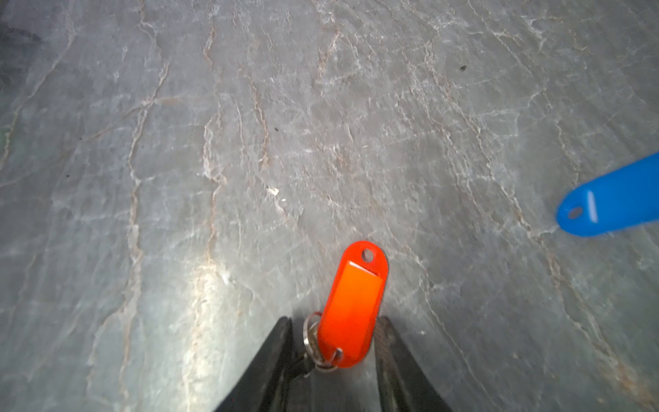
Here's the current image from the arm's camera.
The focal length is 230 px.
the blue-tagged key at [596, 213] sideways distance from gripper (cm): 11 to the right
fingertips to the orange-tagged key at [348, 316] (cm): 1
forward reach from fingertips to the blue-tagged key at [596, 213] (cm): 2
